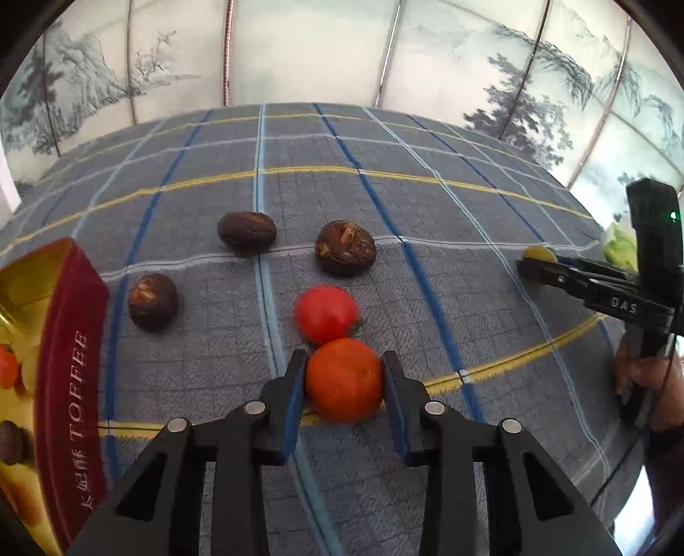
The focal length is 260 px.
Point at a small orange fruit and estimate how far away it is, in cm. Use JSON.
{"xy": [343, 371], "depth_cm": 10.0}
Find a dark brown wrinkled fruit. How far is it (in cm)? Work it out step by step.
Position in the image: (345, 249)
Edge pixels: (315, 248), (375, 248)
Size in pixels = 375 - 315 = 60 px
Real size ≈ 3.8 cm
Depth = focal length * real size / size in pixels = 260 * 3.8 / 60 = 16.5 cm
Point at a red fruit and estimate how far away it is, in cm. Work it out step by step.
Position in the image: (326, 311)
Edge pixels: (296, 323), (355, 303)
Size in pixels = sqrt((355 - 296)^2 + (323 - 303)^2) = 62 px
Real size ≈ 3.1 cm
Depth = focal length * real size / size in pixels = 260 * 3.1 / 62 = 13.0 cm
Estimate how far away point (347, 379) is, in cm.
9.9
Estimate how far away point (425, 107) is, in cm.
72.1
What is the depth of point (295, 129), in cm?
32.2
